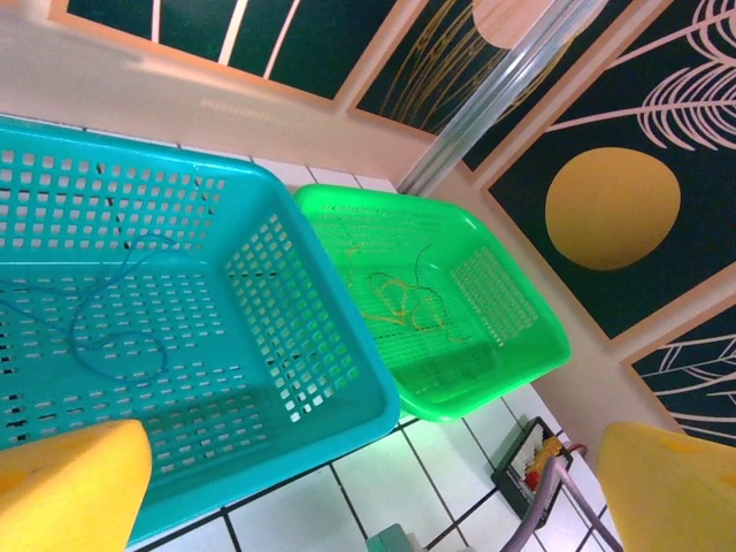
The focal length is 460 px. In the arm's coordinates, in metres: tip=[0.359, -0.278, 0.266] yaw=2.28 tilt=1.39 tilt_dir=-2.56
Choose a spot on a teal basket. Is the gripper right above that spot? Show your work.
Teal basket: at (345, 391)
Spot straight below the gripper: below the picture
Gap right in the picture ≈ 0.100 m
Gap up in the picture ≈ 0.161 m
Picture right, in the arm's axes = (cos(yaw), sin(yaw)) = (cos(2.28), sin(2.28)) = (-0.651, 0.759)
Picture up, in the arm's axes = (-sin(yaw), cos(yaw)) = (-0.759, -0.651)
Move = gap right * picture right + gap up * picture up = 0.100 * (-0.651, 0.759) + 0.161 * (-0.759, -0.651) = (-0.187, -0.029) m
Goal = tip + move = (0.359, -0.278) + (-0.187, -0.029) = (0.172, -0.307) m
Length of the move = sqrt((-0.187)^2 + (-0.029)^2) = 0.189 m
Lined up (within 0.02 m)? 0.189 >= 0.02, so no
